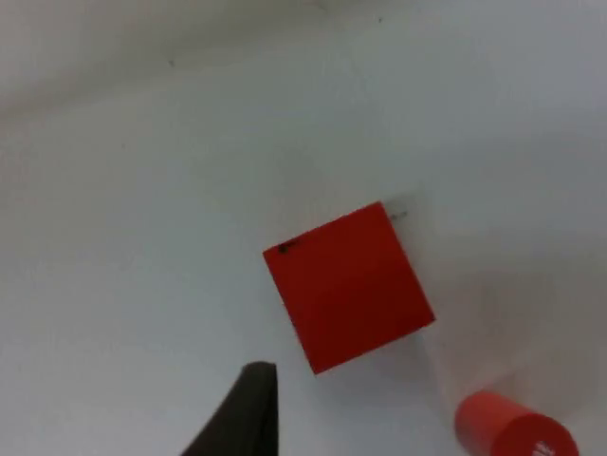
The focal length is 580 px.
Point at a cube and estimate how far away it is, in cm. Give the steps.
Pixel: (348, 288)
Edge pixels: (324, 224), (377, 347)
Size in the image = sqrt((377 - 324)^2 + (347 - 224)^2) = 134 px
Actual size ≈ 4.9 cm
Distance from the camera = focal length * actual size / size in the image = 580 * 4.9 / 134 = 21.2 cm
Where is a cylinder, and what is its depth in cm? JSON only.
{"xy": [512, 428], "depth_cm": 19.6}
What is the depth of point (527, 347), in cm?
25.9
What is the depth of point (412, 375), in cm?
25.7
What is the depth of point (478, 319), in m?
0.261
